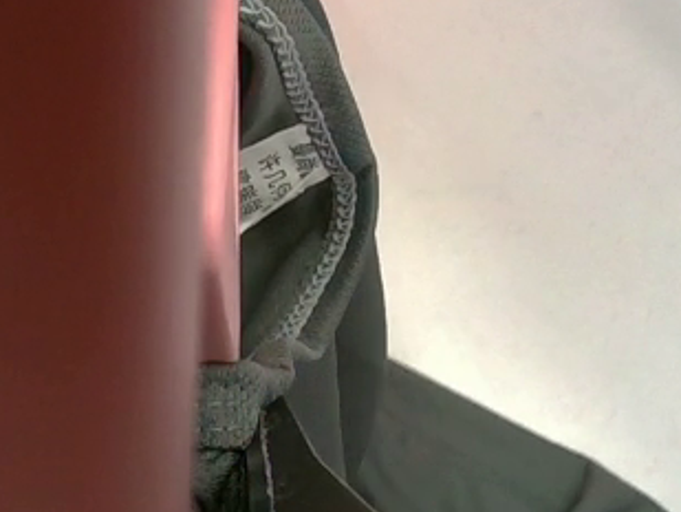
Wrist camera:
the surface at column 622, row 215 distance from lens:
21.1 inches
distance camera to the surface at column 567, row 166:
21.6 inches
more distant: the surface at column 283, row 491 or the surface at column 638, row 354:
the surface at column 638, row 354
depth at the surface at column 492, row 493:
17.5 inches
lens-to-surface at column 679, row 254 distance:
20.7 inches
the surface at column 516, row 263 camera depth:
20.2 inches
